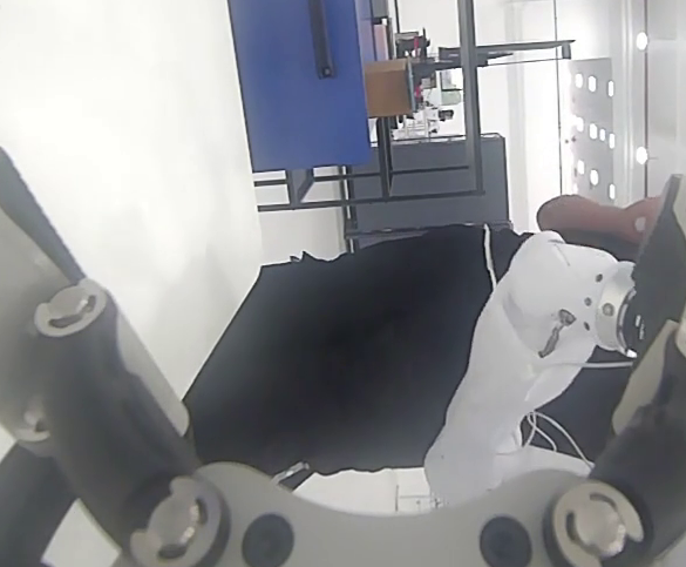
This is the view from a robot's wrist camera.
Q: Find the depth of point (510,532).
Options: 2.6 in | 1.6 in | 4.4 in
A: 2.6 in
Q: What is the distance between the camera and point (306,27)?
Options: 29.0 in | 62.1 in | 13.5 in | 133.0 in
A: 29.0 in
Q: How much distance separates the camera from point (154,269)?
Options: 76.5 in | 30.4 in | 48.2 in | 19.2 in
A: 19.2 in
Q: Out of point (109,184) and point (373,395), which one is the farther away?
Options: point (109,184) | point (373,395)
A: point (373,395)
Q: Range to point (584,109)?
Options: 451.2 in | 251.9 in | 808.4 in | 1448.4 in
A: 251.9 in
